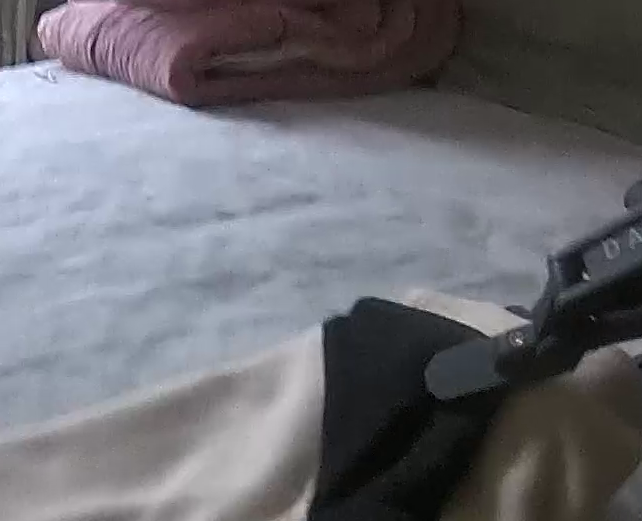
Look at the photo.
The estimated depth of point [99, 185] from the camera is 63.8 cm.
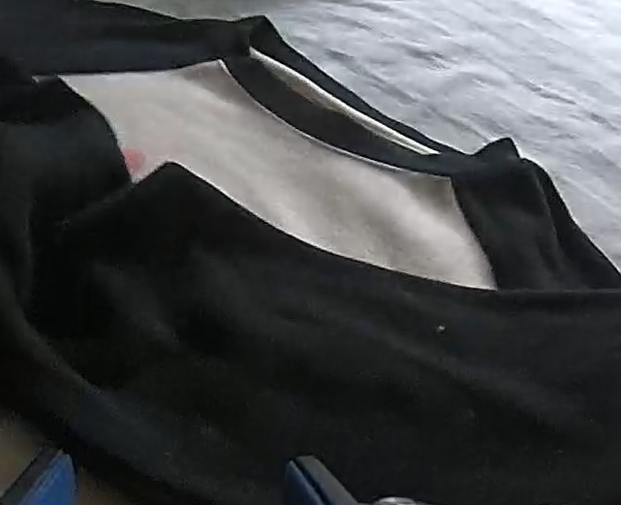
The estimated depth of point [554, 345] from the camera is 24.5 cm.
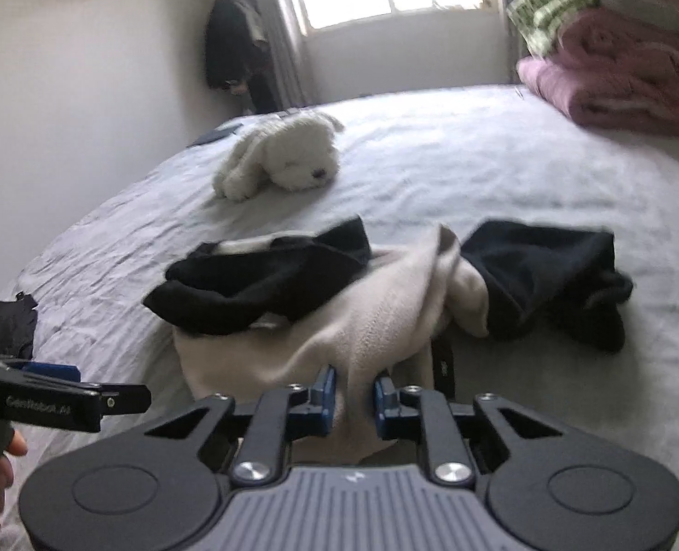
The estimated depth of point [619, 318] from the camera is 17.2 cm.
